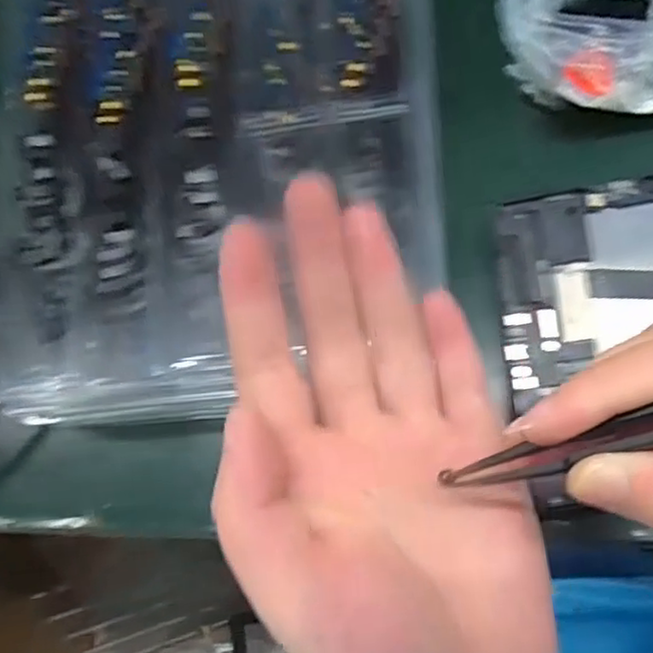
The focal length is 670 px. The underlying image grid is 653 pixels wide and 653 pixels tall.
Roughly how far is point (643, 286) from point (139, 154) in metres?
0.257

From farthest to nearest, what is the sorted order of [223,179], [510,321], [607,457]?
[223,179] → [510,321] → [607,457]

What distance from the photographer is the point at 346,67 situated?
1.239 feet

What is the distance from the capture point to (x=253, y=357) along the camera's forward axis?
18.3 cm

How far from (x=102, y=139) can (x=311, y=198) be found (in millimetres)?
234

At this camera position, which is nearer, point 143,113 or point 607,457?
point 607,457

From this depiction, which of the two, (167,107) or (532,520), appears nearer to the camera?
(532,520)

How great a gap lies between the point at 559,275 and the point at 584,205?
36 mm

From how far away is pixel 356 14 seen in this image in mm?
386

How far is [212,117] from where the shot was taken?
0.378m

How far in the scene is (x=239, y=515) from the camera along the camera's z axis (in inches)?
6.05

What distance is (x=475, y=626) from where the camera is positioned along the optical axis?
152 millimetres

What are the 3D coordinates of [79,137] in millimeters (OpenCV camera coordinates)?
(-123, -91, 390)

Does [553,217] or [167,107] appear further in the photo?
[167,107]

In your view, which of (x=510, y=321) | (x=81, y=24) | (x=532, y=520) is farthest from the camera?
(x=81, y=24)

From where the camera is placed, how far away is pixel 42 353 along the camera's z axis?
373mm

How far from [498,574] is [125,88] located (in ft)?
1.071

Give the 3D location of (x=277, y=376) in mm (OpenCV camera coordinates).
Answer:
(-12, 14, 182)

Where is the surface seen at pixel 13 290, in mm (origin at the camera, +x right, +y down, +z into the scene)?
(-156, -13, 375)

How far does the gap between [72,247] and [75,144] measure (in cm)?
5.5

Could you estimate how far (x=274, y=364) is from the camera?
0.183 metres

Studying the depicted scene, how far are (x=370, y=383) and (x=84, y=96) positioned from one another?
279 millimetres

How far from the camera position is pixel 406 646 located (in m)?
0.142
